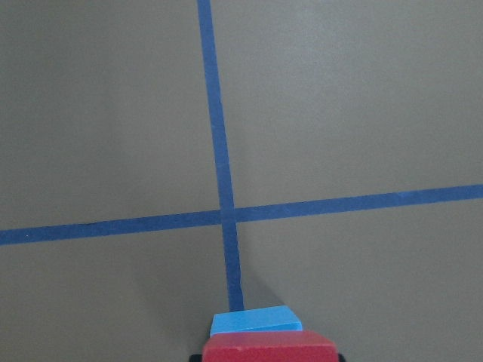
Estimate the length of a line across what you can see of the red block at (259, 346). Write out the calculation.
Actual size ≈ 5.6 cm
Endpoints: (204, 346), (335, 346)
Size in the image = 335 - 204 = 131 px
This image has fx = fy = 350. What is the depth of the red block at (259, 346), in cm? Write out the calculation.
Distance = focal length * actual size / size in the image = 350 * 5.6 / 131 = 15.0 cm
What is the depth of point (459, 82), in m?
0.264
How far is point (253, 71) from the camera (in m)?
0.261
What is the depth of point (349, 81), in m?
0.262
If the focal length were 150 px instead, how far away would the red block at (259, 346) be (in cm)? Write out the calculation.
Distance = focal length * actual size / size in the image = 150 * 5.6 / 131 = 6.4 cm
